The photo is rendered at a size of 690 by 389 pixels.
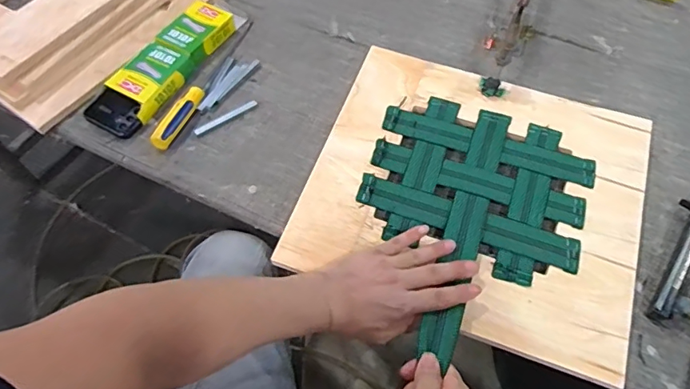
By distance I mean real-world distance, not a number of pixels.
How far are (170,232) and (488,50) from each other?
2.838 feet

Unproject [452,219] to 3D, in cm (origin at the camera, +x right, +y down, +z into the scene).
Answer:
(13.9, 3.2, 64.4)

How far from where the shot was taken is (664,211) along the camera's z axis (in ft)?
2.176

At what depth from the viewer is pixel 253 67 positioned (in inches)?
31.67

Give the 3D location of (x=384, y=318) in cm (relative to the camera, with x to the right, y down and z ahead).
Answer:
(4.3, 13.6, 55.8)

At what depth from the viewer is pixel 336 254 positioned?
2.054 feet

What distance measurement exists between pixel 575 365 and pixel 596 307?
0.250 feet

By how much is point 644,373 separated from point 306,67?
61.8cm

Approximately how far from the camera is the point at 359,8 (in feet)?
2.914

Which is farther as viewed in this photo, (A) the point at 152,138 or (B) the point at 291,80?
(B) the point at 291,80

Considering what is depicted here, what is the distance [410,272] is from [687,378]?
0.325m

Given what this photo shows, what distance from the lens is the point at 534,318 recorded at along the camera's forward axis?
1.906 ft

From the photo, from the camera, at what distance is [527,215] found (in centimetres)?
65.1

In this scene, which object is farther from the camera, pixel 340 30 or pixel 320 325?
pixel 340 30

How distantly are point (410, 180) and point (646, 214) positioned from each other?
1.039 feet

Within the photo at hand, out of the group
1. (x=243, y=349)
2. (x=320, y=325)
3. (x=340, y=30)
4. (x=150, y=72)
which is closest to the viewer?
(x=243, y=349)

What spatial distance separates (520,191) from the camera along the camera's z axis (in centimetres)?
66.8

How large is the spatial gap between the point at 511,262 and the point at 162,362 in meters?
0.412

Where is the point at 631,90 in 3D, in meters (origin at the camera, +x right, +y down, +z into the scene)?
(0.455, -0.166, 0.781)

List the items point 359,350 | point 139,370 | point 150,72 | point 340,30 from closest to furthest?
point 139,370 → point 150,72 → point 340,30 → point 359,350

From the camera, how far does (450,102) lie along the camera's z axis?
756 millimetres

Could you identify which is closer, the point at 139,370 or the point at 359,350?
the point at 139,370

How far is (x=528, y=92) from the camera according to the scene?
75.8 cm
